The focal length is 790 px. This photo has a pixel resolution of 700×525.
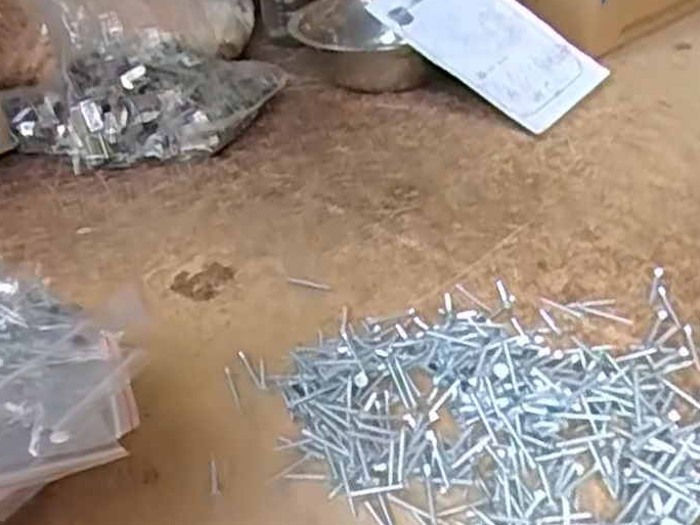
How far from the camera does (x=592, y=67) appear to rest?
0.817 metres

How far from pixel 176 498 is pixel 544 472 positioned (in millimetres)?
199

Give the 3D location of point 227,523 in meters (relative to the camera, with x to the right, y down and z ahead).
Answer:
(-0.065, 0.138, 0.417)

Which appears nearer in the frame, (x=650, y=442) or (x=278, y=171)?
(x=650, y=442)

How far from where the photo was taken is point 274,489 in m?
0.429

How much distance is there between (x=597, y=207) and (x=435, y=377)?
243 millimetres

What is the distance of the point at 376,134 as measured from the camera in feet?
2.557

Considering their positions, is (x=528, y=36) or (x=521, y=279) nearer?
(x=521, y=279)

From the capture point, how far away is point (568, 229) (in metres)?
0.614

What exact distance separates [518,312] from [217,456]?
222 millimetres

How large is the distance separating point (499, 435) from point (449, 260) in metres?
0.181

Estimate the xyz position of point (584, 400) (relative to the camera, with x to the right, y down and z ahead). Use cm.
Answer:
(13.1, 7.7, 45.4)

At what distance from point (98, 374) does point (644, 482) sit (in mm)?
280

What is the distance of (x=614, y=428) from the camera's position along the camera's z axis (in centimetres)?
44.2

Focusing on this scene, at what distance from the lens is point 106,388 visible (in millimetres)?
377

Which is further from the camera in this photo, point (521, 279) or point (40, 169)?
point (40, 169)

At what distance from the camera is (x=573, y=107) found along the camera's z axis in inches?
30.65

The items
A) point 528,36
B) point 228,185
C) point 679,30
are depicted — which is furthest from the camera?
point 679,30

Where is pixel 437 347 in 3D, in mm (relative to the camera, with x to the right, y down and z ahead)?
(52, 51, 479)

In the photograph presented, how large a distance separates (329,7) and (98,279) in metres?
0.497

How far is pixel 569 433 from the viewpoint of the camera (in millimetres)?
442

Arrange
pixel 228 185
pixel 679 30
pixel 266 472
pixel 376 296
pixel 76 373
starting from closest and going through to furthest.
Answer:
pixel 76 373
pixel 266 472
pixel 376 296
pixel 228 185
pixel 679 30

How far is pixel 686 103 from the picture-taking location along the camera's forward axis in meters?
0.773
